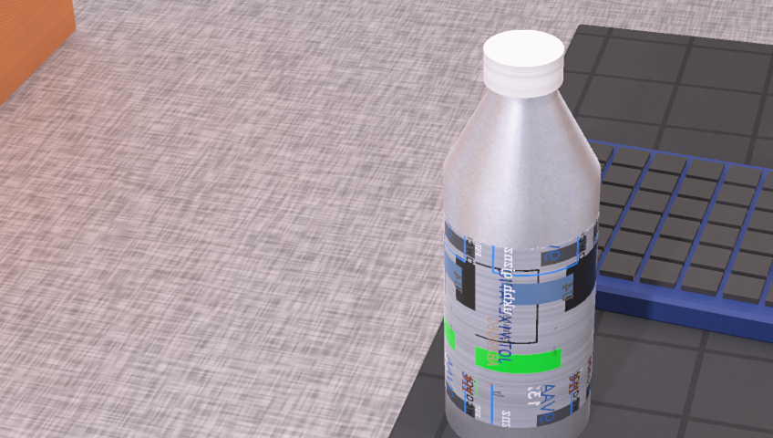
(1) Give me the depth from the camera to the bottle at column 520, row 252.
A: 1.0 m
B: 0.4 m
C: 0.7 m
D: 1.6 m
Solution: C
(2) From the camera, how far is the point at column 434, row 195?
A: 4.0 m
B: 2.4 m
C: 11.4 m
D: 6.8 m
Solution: B
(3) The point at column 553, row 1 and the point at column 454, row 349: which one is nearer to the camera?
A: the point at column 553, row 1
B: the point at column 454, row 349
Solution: B
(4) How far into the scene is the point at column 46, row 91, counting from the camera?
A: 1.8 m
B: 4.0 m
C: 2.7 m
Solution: C
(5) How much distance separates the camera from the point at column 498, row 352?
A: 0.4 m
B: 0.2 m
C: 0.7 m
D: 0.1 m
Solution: C
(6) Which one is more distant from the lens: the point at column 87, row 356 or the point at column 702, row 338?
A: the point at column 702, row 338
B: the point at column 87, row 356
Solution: B
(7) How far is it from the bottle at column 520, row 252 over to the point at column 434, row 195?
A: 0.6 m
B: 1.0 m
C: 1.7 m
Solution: C
